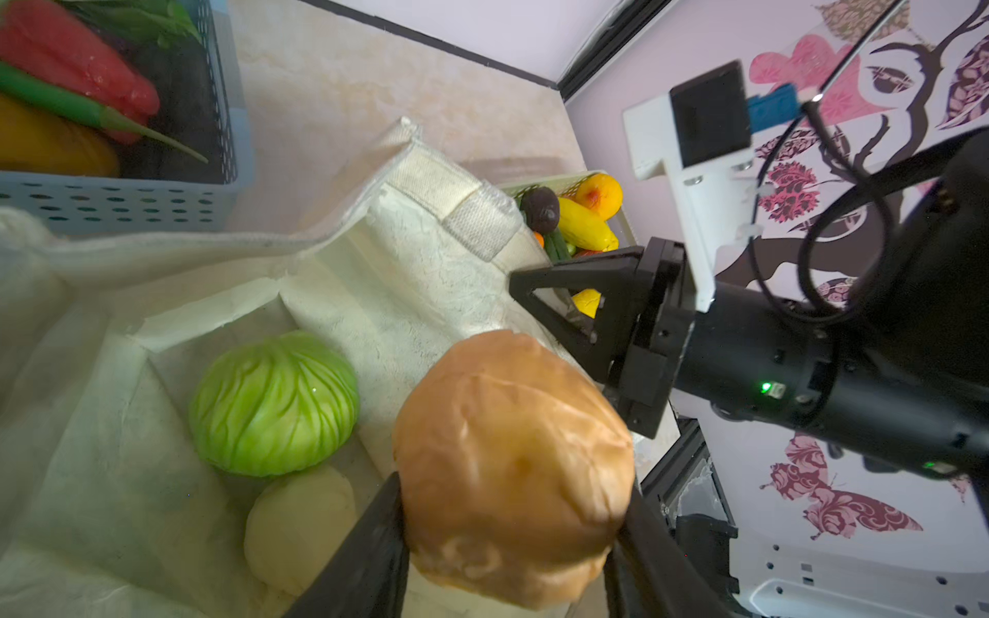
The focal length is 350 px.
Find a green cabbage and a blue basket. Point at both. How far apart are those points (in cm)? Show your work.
Green cabbage: at (273, 410), depth ≈ 21.1 cm
Blue basket: at (90, 213), depth ≈ 22.3 cm
Offset across the image ≈ 17.1 cm
Depth offset = 22.3 - 21.1 = 1.2 cm
Total distance = √(offset across the image² + depth offset²) = √(17.1² + 1.2²) = 17.1 cm
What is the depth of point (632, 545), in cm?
7.2
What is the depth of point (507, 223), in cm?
19.7
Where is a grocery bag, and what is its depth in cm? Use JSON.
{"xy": [430, 288], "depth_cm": 21.7}
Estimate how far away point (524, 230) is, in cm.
20.6
